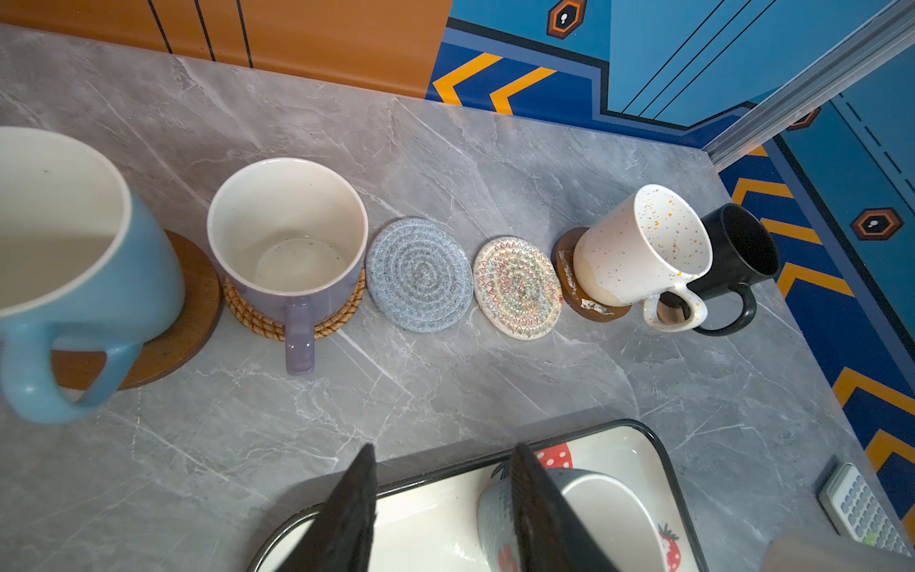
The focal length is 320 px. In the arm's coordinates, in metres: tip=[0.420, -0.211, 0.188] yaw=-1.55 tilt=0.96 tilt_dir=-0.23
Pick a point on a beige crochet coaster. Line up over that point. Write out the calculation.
Beige crochet coaster: at (517, 287)
Spot straight below the gripper: (365, 454)
Error right in the picture ≈ 0.139 m
Error up in the picture ≈ 0.144 m
Picture right, in the arm's axes = (cos(yaw), sin(yaw)) = (cos(-1.55), sin(-1.55)) = (0.021, -1.000)
Picture up, in the arm's axes = (-sin(yaw), cos(yaw)) = (1.000, 0.021)
Move = error right × picture right + error up × picture up = 0.139 × (0.021, -1.000) + 0.144 × (1.000, 0.021) = (0.147, -0.136) m
New position = tip + move = (0.420, -0.211) + (0.147, -0.136) = (0.567, -0.347) m
Distance to move = √(0.147² + (-0.136)²) = 0.200 m
Lined up before the move (within 0.02 m)? 0.200 ≥ 0.02, so no
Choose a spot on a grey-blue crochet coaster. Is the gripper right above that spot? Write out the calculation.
Grey-blue crochet coaster: at (418, 274)
Spot straight below the gripper: (365, 454)
Error right in the picture ≈ 0.033 m
Error up in the picture ≈ 0.141 m
Picture right, in the arm's axes = (cos(yaw), sin(yaw)) = (cos(-1.55), sin(-1.55)) = (0.021, -1.000)
Picture up, in the arm's axes = (-sin(yaw), cos(yaw)) = (1.000, 0.021)
Move = error right × picture right + error up × picture up = 0.033 × (0.021, -1.000) + 0.141 × (1.000, 0.021) = (0.142, -0.030) m
New position = tip + move = (0.420, -0.211) + (0.142, -0.030) = (0.562, -0.241) m
Distance to move = √(0.142² + (-0.030)²) = 0.145 m
Lined up (within 0.02 m)? 0.145 ≥ 0.02, so no
